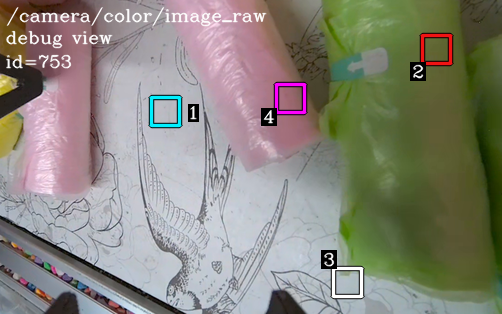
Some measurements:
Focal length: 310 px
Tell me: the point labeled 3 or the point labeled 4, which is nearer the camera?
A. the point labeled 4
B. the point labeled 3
A. the point labeled 4
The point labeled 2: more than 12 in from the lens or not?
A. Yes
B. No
B. No
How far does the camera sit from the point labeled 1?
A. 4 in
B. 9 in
B. 9 in
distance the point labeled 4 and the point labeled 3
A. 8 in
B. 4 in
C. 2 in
B. 4 in
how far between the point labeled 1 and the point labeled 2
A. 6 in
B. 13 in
A. 6 in
